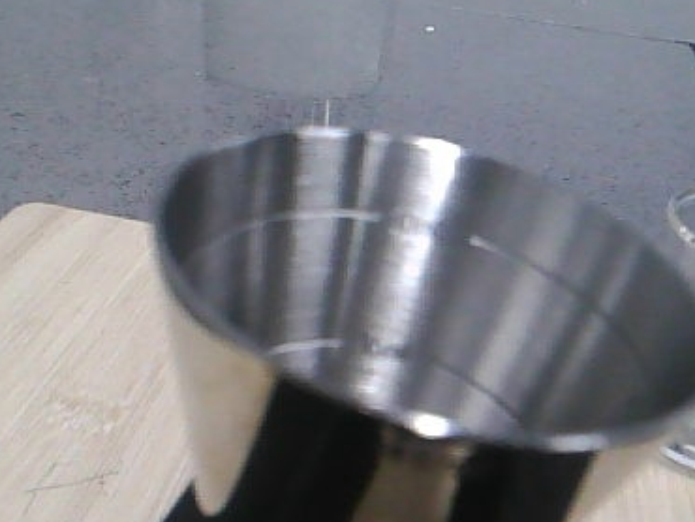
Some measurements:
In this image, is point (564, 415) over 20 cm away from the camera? Nope.
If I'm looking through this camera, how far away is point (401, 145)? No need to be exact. The depth is 10 cm.
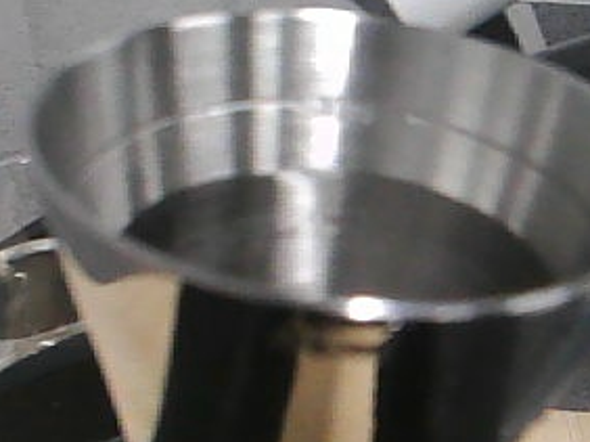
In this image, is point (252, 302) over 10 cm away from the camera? Nope.
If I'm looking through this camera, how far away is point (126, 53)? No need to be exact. The depth is 9 cm.
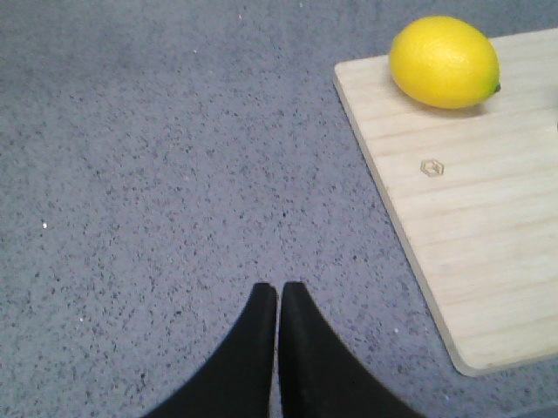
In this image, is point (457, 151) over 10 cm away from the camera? Yep.
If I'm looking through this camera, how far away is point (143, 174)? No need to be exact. The depth is 35 cm.
